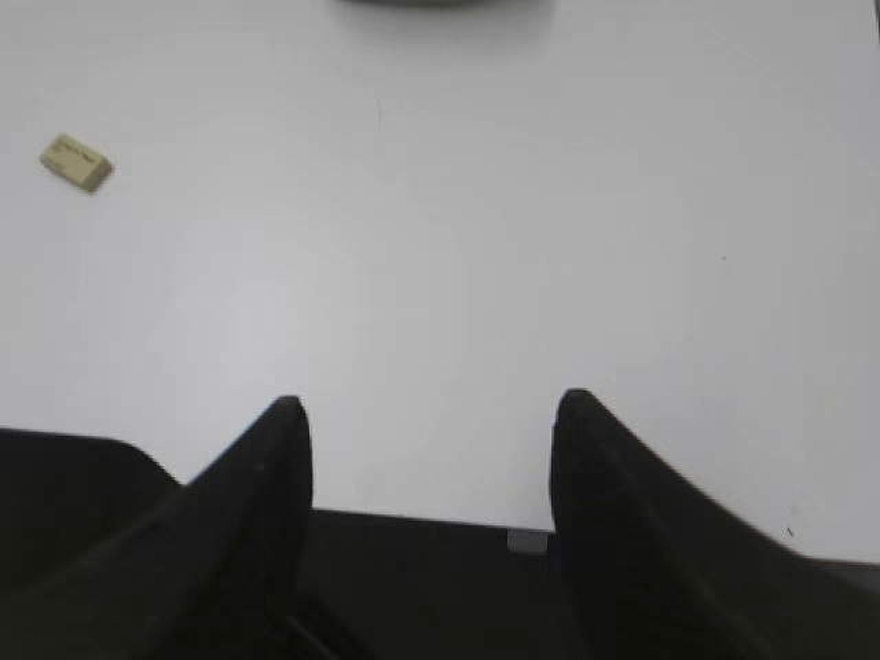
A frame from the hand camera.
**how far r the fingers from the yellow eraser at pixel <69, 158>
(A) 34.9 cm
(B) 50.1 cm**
A

